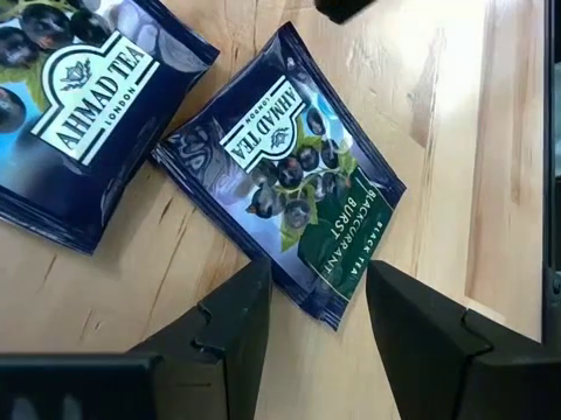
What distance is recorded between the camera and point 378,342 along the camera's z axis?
3.72 inches

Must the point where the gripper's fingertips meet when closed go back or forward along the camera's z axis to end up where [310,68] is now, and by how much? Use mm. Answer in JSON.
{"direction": "forward", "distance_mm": 19}

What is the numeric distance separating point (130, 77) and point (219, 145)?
0.03m

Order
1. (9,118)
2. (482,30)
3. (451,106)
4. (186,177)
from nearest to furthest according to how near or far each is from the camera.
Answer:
(9,118), (186,177), (451,106), (482,30)

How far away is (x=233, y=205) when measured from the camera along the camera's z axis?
10.5 cm

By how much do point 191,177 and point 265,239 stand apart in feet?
0.09

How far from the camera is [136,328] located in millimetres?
86

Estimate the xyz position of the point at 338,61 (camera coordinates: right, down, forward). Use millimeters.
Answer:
(21, -55, 138)

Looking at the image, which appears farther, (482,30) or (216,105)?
(482,30)

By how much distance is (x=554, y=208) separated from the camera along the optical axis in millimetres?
264

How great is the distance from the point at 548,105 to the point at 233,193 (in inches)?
11.30

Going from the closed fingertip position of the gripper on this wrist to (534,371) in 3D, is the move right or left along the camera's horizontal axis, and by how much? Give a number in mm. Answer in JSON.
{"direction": "right", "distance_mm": 18}

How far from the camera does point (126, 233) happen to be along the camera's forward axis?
0.09 m

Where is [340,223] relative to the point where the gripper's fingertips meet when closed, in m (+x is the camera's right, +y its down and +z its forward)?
(0.008, -0.015, 0.020)

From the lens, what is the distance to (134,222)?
0.291 feet

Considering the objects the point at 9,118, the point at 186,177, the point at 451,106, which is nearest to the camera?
the point at 9,118

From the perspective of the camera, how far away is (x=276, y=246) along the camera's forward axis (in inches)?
4.41

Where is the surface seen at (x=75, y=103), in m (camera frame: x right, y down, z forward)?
(-0.044, -0.023, 0.082)

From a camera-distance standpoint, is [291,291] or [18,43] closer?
[18,43]

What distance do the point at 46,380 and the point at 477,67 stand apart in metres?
0.24

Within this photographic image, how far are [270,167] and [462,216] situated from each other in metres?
0.11

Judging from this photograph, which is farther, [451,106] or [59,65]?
[451,106]

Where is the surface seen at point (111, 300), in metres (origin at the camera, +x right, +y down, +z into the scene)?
(-0.037, 0.020, 0.084)

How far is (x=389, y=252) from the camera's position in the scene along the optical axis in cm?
14.4

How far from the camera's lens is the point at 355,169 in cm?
13.7

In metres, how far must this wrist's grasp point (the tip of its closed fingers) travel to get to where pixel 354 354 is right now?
0.04

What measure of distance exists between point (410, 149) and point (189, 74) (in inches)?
3.94
